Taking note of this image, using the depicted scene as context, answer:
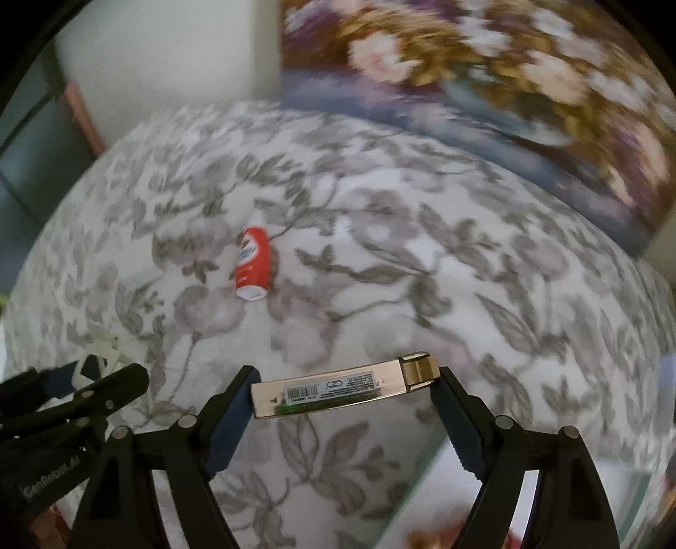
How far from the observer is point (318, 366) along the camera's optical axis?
0.161m

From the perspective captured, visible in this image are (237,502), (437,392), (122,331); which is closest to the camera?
(437,392)

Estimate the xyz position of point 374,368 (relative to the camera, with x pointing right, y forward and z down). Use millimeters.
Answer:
(13, 100, 28)

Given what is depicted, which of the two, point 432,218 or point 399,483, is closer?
point 399,483

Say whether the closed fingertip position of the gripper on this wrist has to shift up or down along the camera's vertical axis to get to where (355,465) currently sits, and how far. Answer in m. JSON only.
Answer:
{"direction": "down", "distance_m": 0.065}

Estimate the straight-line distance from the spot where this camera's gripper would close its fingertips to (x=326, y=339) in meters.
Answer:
0.041

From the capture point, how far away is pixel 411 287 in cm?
18.0

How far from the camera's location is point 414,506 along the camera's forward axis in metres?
0.117

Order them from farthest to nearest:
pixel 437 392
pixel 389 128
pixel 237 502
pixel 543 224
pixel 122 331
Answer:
pixel 389 128
pixel 543 224
pixel 122 331
pixel 237 502
pixel 437 392

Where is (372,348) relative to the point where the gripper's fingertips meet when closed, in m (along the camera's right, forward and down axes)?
(0.018, 0.035, -0.004)

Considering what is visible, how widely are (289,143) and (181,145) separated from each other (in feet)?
0.665

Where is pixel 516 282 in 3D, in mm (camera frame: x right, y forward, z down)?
(144, 180, -12)

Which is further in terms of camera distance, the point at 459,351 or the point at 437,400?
the point at 459,351

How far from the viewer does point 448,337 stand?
16.4 cm

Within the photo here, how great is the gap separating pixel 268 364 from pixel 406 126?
312 millimetres

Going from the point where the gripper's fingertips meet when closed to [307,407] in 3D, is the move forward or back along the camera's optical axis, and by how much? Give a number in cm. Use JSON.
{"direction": "back", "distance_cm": 3.7}

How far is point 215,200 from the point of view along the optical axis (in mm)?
230

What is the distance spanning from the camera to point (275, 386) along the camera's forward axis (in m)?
0.093

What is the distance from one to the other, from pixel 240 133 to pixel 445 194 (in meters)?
0.286

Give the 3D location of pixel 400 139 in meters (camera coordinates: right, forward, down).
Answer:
(0.069, 0.265, -0.190)

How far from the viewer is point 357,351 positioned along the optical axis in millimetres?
164

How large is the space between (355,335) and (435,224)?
0.388 feet

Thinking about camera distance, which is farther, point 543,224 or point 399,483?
point 543,224

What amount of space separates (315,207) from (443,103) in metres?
0.207

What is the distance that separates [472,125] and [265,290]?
292 mm

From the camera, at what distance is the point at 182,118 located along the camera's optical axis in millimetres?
359

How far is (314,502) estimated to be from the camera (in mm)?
123
